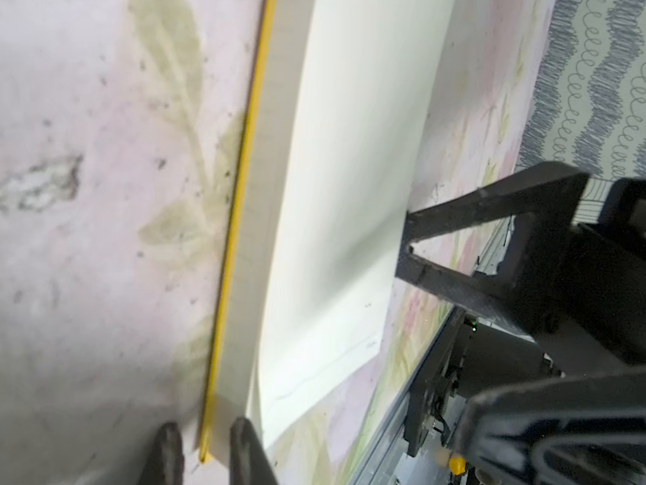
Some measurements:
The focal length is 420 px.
Say the depth of the point at <579, 243>.
Answer:
19.7cm
Which is farther out, the point at <61, 351> or the point at <506, 68>?
Answer:
the point at <506, 68>
Calculate the distance from the point at <584, 482> to the point at <61, 351>.
Answer:
11.5cm
Can you tell me whether the point at <584, 482> or the point at <465, 132> is closer to the camera?
Answer:
the point at <584, 482>
The point at <139, 283> — depth?
Answer:
7.2cm
Can you tell how far the point at <542, 265> is from the camera?
Answer:
19.7cm
What's the distance between the point at <579, 243> and the point at <542, 265>?
Answer:
1.5cm
